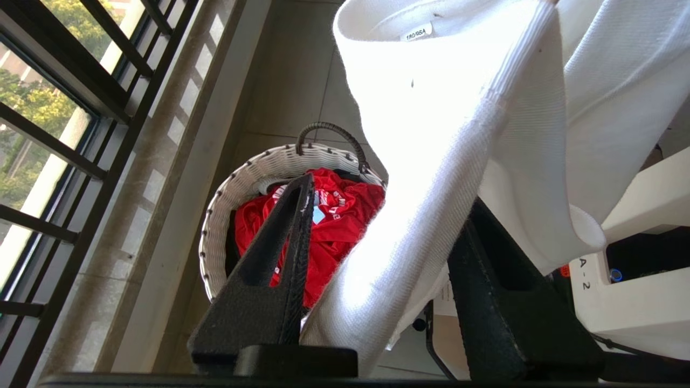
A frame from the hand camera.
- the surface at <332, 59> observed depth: 124.8 centimetres
